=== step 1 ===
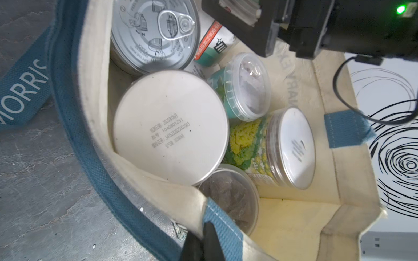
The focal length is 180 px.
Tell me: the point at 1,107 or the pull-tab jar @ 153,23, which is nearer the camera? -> pull-tab jar @ 153,23
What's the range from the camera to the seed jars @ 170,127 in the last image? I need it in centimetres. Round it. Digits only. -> 13
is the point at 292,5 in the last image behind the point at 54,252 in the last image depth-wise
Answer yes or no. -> no
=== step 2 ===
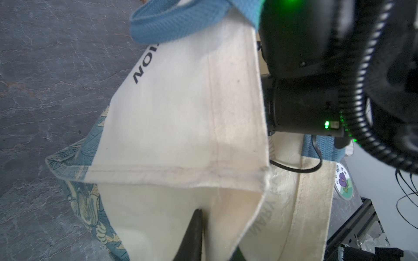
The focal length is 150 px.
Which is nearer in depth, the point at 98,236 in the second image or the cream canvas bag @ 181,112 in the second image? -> cream canvas bag @ 181,112 in the second image
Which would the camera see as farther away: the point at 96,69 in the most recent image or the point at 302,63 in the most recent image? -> point at 96,69 in the most recent image
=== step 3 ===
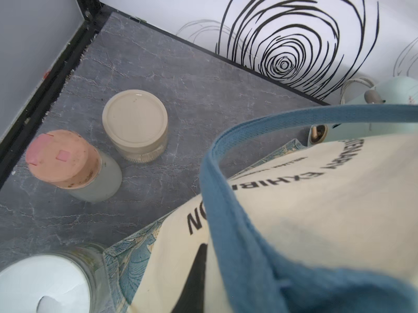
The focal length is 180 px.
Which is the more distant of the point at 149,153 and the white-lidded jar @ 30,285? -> point at 149,153
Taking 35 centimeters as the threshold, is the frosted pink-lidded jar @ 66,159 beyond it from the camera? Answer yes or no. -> no
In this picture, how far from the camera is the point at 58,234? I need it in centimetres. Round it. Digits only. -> 23
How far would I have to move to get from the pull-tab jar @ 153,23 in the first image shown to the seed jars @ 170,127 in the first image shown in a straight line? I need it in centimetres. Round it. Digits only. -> 8
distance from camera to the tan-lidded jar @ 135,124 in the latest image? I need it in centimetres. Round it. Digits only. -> 23
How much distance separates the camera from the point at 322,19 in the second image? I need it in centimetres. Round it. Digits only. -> 7
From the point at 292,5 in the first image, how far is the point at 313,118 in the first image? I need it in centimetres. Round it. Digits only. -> 14
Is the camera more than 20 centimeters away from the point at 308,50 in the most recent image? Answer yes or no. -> yes
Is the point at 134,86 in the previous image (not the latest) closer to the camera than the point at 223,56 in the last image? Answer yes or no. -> yes
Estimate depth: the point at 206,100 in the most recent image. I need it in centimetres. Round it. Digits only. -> 35
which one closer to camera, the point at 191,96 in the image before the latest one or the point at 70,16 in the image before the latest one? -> point at 191,96 in the image before the latest one
